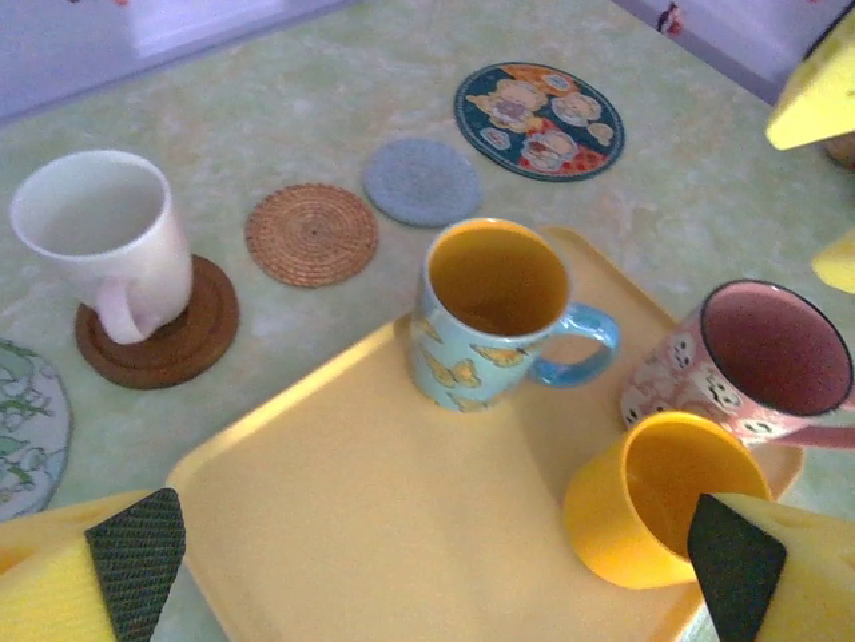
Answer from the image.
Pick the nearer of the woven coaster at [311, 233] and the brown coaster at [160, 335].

The brown coaster.

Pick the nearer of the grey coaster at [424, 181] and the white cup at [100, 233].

The white cup.

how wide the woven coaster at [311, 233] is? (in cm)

About 10.8 cm.

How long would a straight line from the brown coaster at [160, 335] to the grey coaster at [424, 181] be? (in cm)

About 25.5 cm.

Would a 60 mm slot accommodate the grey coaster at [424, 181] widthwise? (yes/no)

No.

